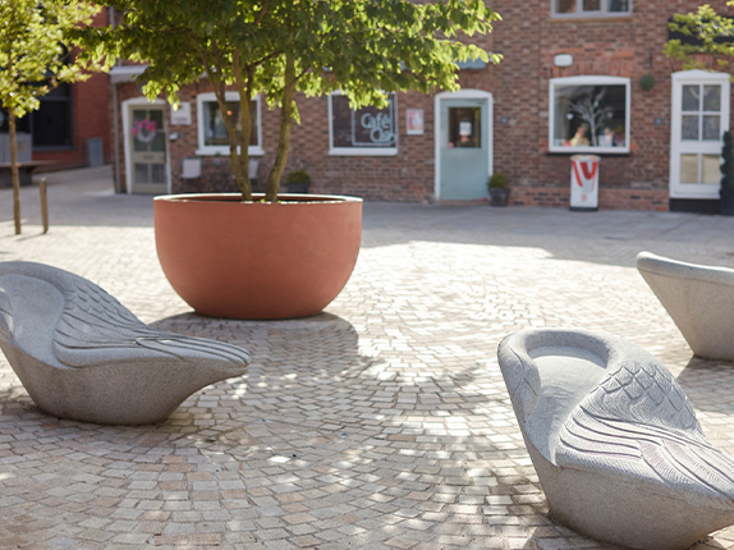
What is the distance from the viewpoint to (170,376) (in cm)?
492

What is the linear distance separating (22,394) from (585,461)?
362 cm

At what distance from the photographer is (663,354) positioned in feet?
23.3

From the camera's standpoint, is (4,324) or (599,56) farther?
(599,56)

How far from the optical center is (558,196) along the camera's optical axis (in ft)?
69.2

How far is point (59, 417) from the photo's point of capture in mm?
5222

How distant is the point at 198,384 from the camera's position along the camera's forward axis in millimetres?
4979

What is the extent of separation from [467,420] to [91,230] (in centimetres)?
1173

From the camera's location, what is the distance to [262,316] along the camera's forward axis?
27.2 feet

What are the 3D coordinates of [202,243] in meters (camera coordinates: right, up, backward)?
(-1.40, 0.27, -8.09)

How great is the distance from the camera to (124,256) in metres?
12.5

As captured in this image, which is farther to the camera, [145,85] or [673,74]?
[673,74]

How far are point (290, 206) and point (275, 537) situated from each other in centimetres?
452

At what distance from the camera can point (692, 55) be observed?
19634mm

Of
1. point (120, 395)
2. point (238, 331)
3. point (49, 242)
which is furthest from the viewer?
point (49, 242)

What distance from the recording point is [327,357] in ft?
23.0

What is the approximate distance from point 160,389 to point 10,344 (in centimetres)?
86

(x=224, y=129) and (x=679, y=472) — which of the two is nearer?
(x=679, y=472)

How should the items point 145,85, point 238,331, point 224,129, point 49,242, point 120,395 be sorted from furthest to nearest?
point 224,129
point 49,242
point 145,85
point 238,331
point 120,395

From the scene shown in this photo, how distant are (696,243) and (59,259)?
9.17 meters

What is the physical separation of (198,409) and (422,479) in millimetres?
1634

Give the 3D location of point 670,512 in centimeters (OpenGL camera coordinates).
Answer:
(110, -86, -343)

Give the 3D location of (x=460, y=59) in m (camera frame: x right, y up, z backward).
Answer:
(0.86, 1.96, -8.73)
